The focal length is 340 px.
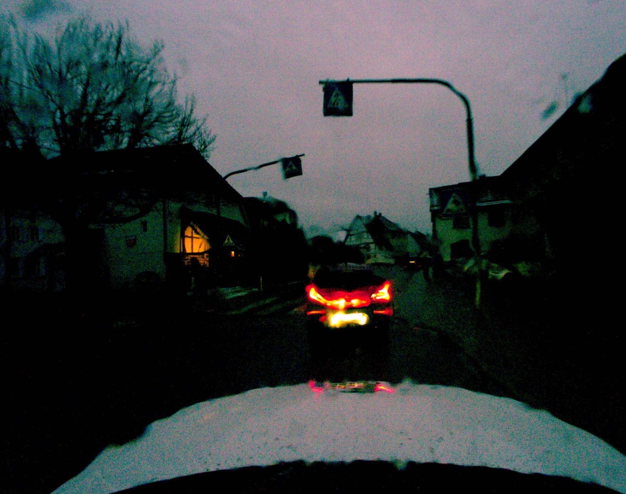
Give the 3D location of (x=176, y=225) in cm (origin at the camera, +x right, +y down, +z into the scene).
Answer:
(-850, -130, 2275)

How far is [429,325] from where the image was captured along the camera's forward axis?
7254 millimetres

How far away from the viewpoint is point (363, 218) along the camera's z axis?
75227mm

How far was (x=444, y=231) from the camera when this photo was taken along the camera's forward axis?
106 ft

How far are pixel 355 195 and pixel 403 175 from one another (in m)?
3.17

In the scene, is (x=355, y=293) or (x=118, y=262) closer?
(x=355, y=293)

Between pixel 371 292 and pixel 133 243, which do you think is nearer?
pixel 371 292

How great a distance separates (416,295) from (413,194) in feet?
16.7

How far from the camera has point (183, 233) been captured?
2352 cm

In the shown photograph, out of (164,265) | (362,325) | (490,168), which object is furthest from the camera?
(164,265)

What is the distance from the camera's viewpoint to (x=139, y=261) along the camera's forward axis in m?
22.4

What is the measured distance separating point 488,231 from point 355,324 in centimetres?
2915

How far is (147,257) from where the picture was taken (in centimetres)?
2223

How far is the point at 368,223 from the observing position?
75.7 metres

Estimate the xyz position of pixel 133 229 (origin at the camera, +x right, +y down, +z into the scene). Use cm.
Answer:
(-1099, -103, 2269)

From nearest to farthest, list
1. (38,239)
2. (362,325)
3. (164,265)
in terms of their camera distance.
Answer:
(362,325), (164,265), (38,239)

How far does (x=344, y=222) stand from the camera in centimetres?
632

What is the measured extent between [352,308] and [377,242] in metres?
66.3

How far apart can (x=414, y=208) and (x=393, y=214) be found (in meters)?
0.62

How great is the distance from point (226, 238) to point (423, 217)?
468 inches

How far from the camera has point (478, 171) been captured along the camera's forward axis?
8371 millimetres

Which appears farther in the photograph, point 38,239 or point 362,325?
point 38,239

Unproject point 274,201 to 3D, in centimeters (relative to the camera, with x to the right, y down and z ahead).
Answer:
(-597, -741, 5682)
